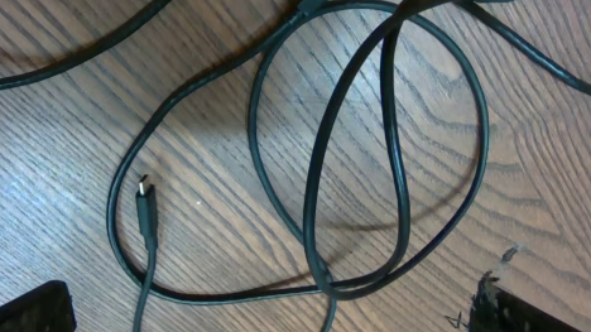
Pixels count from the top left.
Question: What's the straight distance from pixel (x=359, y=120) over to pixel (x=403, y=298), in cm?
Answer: About 12.4 cm apart.

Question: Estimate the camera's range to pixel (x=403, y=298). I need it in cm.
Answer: It's 26.0 cm away.

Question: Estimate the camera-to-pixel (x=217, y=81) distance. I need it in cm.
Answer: That's 18.6 cm.

